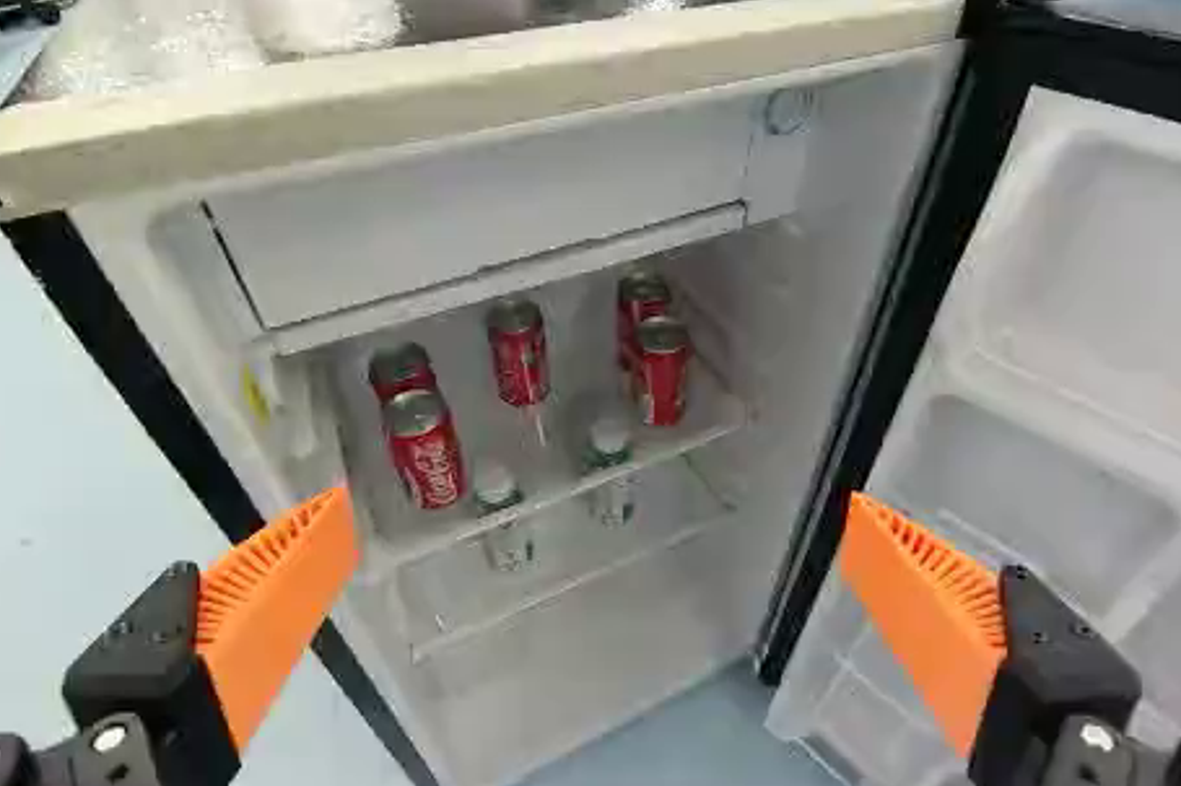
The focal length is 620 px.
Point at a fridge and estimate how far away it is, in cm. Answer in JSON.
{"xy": [478, 105], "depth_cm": 24.8}
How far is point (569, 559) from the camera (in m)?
0.744
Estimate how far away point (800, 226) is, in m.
0.490
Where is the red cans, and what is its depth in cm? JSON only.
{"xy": [424, 450], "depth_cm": 51.5}
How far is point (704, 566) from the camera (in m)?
0.891
